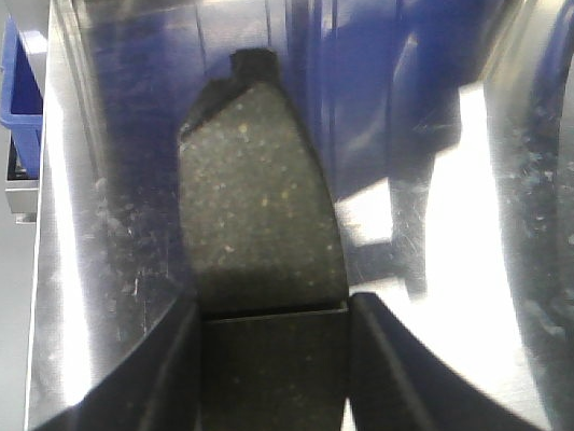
The z-distance from the camera to pixel column 263, row 127 is 4.3 inches.
The z-distance from the camera to pixel column 263, row 33 is 20.3 inches.
The z-distance from the camera to pixel column 526, row 58 is 20.7 inches.
